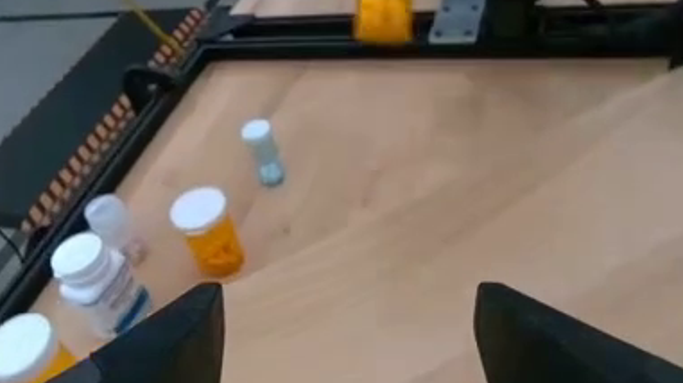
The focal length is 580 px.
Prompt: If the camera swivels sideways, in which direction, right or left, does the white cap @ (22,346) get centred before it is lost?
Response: left

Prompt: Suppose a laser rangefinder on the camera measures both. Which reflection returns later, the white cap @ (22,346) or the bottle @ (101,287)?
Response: the bottle

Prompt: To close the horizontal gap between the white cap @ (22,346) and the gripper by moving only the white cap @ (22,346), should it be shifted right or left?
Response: right

